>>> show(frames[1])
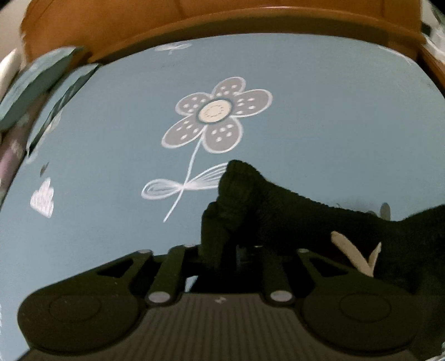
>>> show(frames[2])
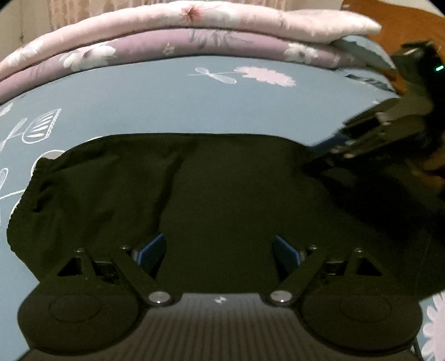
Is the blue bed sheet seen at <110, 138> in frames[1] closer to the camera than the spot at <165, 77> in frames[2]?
Yes.
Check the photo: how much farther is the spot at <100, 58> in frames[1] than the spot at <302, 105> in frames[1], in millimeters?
~333 mm.
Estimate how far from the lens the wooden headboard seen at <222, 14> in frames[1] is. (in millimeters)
~359 mm.
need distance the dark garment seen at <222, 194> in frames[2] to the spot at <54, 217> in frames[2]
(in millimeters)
~149 mm.
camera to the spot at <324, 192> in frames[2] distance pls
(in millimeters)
~190 mm.
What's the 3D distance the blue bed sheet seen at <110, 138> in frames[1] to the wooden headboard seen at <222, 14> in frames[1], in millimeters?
~378 mm.
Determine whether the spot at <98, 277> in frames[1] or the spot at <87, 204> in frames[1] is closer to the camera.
The spot at <98, 277> in frames[1].
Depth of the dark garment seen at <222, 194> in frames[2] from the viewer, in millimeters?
~176 mm.
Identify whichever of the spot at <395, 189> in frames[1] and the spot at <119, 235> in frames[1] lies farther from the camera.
The spot at <119, 235> in frames[1].
